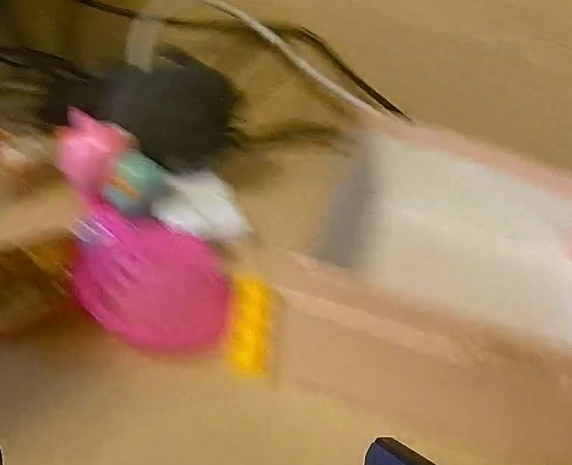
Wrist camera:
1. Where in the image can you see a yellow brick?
(250, 325)
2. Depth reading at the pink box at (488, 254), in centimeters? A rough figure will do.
39 cm
